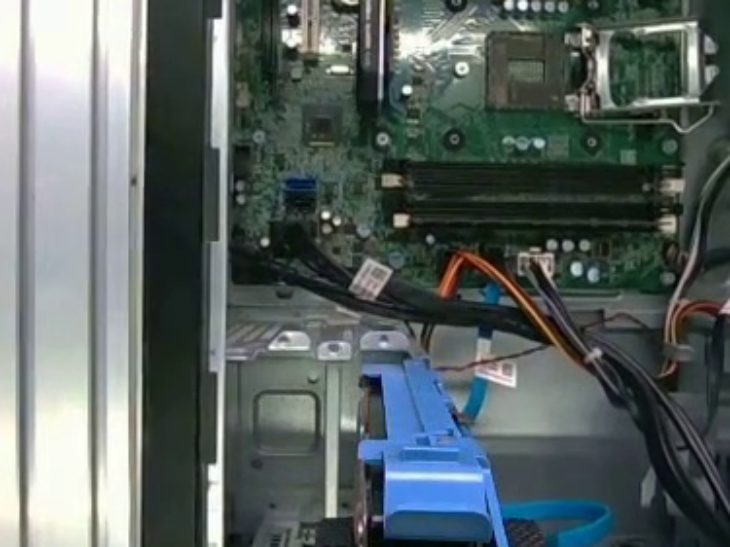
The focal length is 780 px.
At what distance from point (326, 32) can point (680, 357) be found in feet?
0.82

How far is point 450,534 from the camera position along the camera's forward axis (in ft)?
0.42

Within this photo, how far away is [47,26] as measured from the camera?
0.43 meters

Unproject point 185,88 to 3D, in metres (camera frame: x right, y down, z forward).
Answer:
(-0.060, -0.062, 0.257)

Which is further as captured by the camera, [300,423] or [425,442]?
[300,423]

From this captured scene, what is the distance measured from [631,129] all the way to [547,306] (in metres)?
0.12

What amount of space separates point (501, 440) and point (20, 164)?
1.020 feet

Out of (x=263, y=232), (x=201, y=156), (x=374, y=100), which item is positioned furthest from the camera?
(x=263, y=232)

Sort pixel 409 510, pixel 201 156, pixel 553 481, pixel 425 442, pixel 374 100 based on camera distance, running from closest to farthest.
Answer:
1. pixel 409 510
2. pixel 425 442
3. pixel 201 156
4. pixel 374 100
5. pixel 553 481

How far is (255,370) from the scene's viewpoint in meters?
0.43

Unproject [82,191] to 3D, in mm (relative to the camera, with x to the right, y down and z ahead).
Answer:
(-157, -46, 431)

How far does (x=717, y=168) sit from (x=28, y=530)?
42.9cm

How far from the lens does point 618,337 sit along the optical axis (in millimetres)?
429

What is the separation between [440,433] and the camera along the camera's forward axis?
0.16m

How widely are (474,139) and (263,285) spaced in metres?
0.14

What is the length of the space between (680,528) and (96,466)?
1.066ft

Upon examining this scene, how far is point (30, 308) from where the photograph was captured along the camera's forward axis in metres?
0.43

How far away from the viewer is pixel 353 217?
415 millimetres

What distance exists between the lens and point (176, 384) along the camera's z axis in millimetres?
259

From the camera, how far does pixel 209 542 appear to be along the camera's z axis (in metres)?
0.27

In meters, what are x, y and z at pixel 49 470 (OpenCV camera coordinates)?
(-0.176, 0.110, 0.433)

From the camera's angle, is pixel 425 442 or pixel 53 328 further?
pixel 53 328

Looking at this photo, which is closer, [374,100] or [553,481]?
[374,100]
